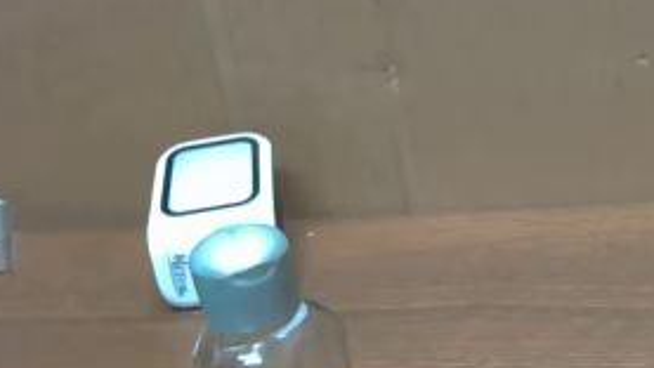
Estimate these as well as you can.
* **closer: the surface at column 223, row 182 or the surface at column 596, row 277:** The surface at column 596, row 277.
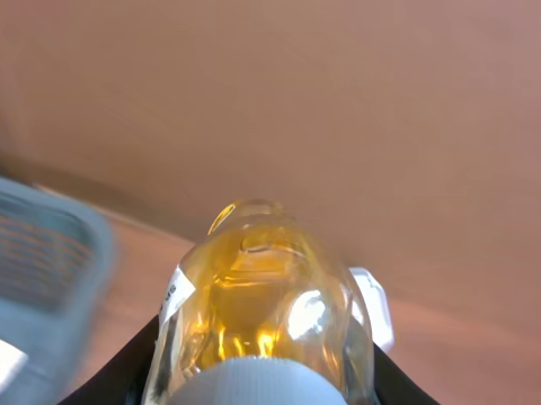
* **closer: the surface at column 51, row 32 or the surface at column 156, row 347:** The surface at column 156, row 347.
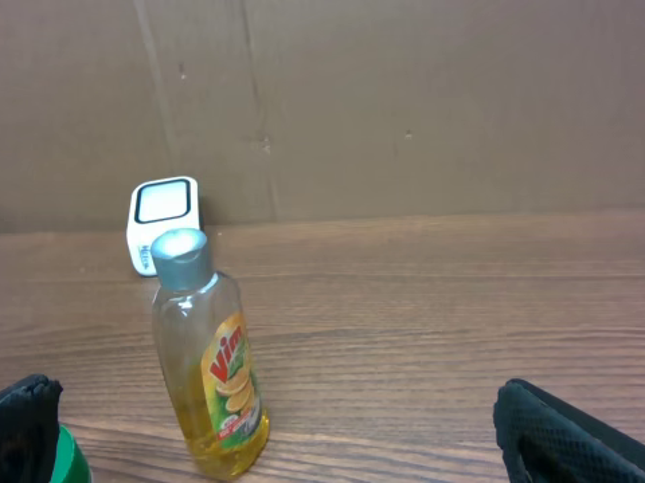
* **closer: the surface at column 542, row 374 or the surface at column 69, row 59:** The surface at column 542, row 374.
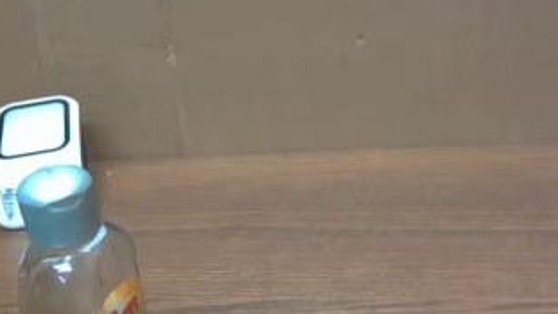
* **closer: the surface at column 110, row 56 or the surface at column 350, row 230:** The surface at column 350, row 230.
